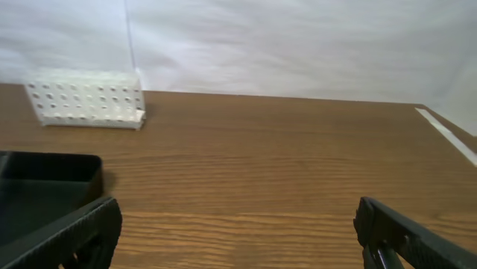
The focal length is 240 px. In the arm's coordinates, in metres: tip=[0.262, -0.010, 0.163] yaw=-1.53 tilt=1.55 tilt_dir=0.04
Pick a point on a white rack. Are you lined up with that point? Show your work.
White rack: at (80, 98)
Where the gripper would land if it went straight down: below the picture
Offset right in the picture ~ -0.277 m
Offset up in the picture ~ 0.326 m
Picture right, in the arm's axes = (cos(yaw), sin(yaw)) = (cos(-1.53), sin(-1.53)) = (0.041, -0.999)
Picture up, in the arm's axes = (-sin(yaw), cos(yaw)) = (0.999, 0.041)
Move = offset right * picture right + offset up * picture up = -0.277 * (0.041, -0.999) + 0.326 * (0.999, 0.041) = (0.314, 0.290) m
Target = tip + move = (0.262, -0.010) + (0.314, 0.290) = (0.576, 0.280) m
Length of the move = sqrt(0.314**2 + 0.290**2) = 0.427 m
Lined up (within 0.02 m)? 0.427 >= 0.02, so no
